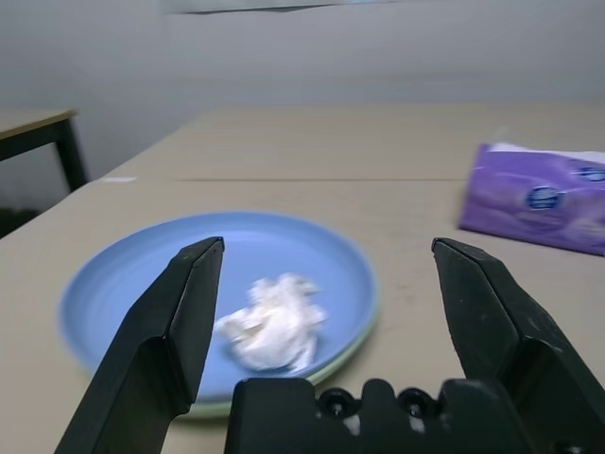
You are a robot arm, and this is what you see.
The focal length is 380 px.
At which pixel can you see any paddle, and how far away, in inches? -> Not in frame
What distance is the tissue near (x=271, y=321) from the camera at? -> Roughly 7.3 inches
